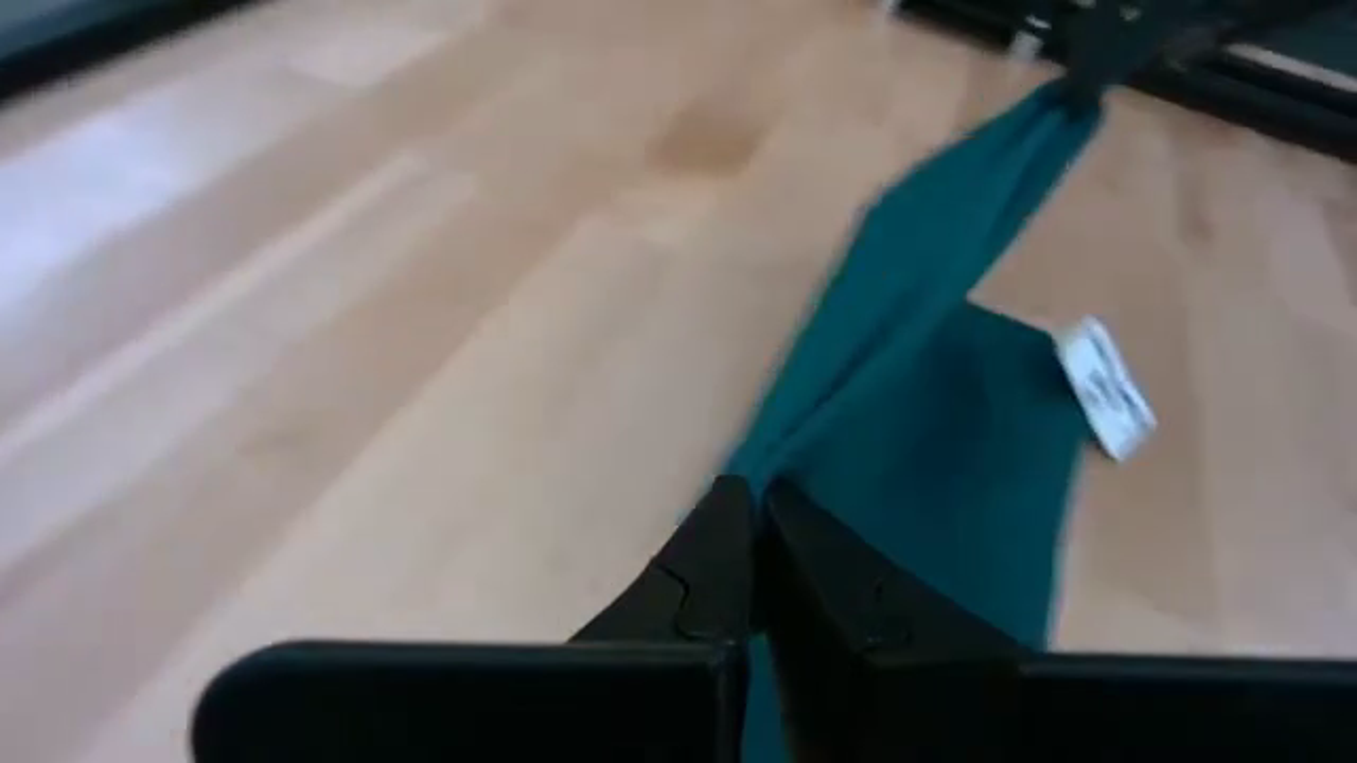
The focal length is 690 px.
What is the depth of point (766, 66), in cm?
42.5
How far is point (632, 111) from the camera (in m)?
0.367
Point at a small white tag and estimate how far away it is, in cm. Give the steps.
Location: (1114, 403)
Edges: (1072, 330), (1135, 445)
Size in pixels = sqrt((1135 - 1072)**2 + (445 - 330)**2) = 131 px
Physical size ~ 5.4 cm
Distance from the camera = focal length * physical size / size in pixels = 690 * 5.4 / 131 = 28.4 cm
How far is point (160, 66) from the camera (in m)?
0.322
